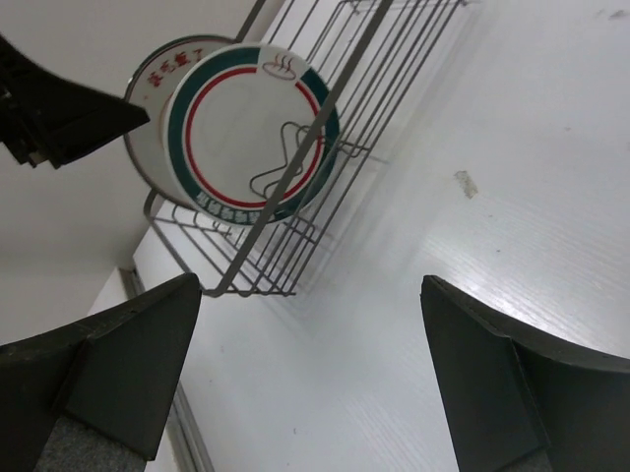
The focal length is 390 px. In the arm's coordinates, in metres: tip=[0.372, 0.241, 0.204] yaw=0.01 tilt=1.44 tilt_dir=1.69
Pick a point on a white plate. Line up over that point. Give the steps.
White plate: at (237, 112)
Spot straight below the gripper: (484, 361)
Error right in the image ≈ -0.150 m
Error up in the image ≈ 0.242 m
Image right, in the arm's axes = (cos(yaw), sin(yaw)) = (cos(0.01), sin(0.01)) = (1.000, 0.010)
Image up, in the arm's axes = (-sin(yaw), cos(yaw)) = (-0.010, 1.000)
Move = error right * image right + error up * image up = -0.150 * (1.000, 0.010) + 0.242 * (-0.010, 1.000) = (-0.152, 0.240) m
New position = tip + move = (0.372, 0.241) + (-0.152, 0.240) = (0.220, 0.481) m
Length of the move = sqrt((-0.152)^2 + 0.240^2) = 0.284 m
Already lined up (within 0.02 m)? 0.284 >= 0.02, so no
